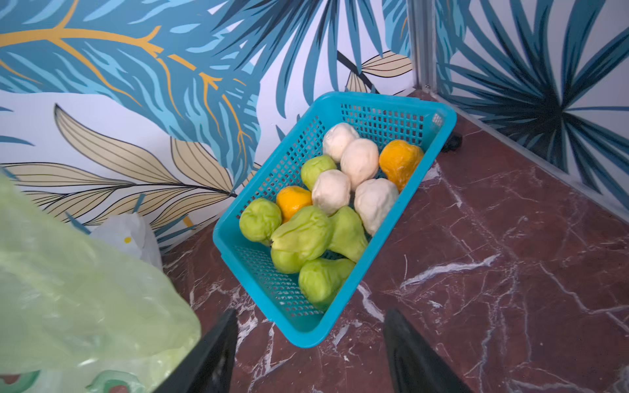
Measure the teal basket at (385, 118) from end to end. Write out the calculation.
Actual span ≈ 36.1 cm
Edges: (256, 304), (385, 95)
Span in pixels = √((385 - 256)² + (304 - 95)²) = 246 px
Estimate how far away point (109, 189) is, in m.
0.478
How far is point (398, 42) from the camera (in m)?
0.471
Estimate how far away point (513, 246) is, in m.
0.288
